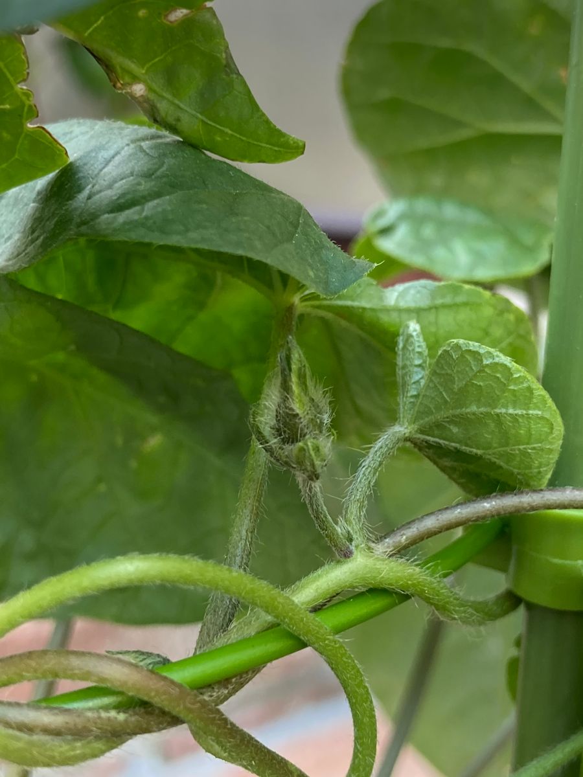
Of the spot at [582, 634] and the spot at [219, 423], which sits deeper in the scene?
spot at [219, 423]

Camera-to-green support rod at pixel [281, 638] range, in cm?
11.4

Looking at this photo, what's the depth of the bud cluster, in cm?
12.4

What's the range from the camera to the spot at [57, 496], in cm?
15.4

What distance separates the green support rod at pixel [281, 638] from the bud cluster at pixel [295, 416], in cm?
2.6

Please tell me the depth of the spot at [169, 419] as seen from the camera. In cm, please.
15.5

